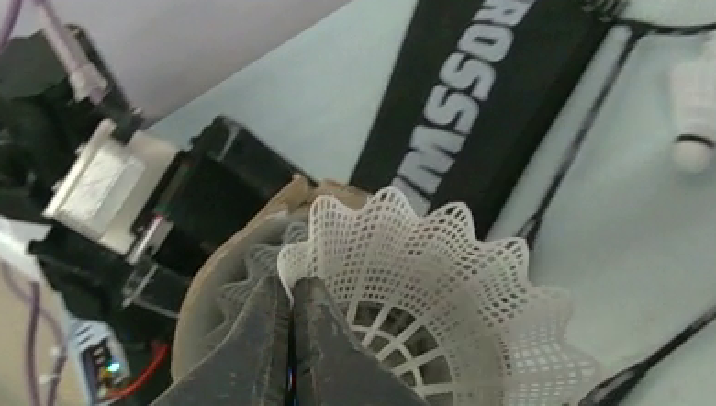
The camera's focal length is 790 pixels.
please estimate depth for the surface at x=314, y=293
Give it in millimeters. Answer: Close to 129mm.
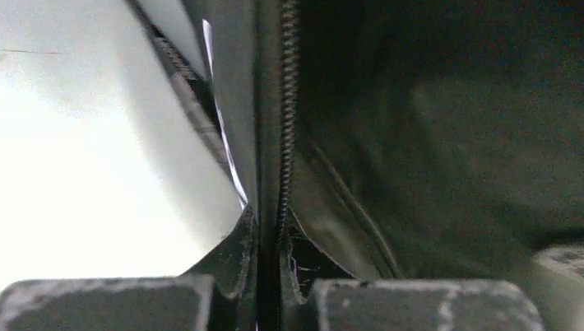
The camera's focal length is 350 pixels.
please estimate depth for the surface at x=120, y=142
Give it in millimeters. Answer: Close to 205mm.
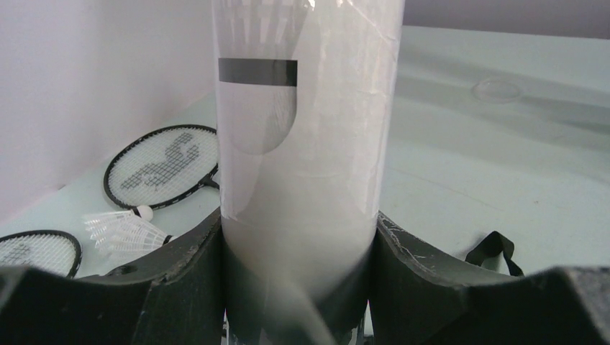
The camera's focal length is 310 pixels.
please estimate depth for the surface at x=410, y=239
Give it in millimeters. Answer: Close to 99mm.
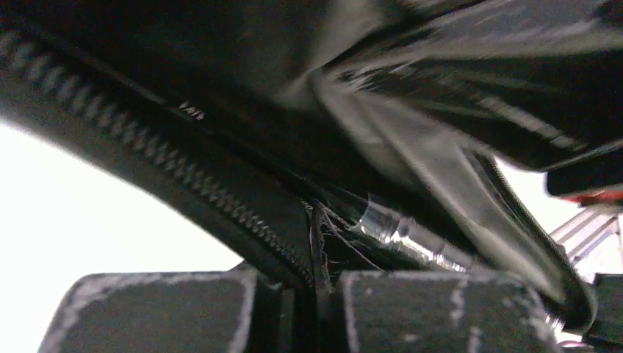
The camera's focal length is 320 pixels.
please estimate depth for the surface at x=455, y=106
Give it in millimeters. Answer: Close to 100mm.
